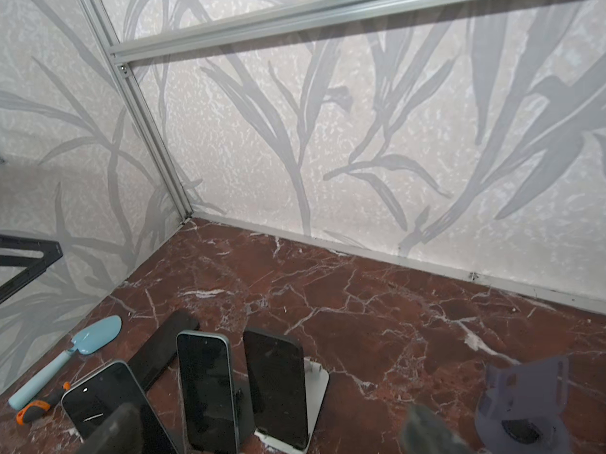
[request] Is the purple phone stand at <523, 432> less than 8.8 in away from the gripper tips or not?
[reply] no
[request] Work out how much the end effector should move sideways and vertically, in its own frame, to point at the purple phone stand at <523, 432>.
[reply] right by 10.8 in; down by 9.9 in
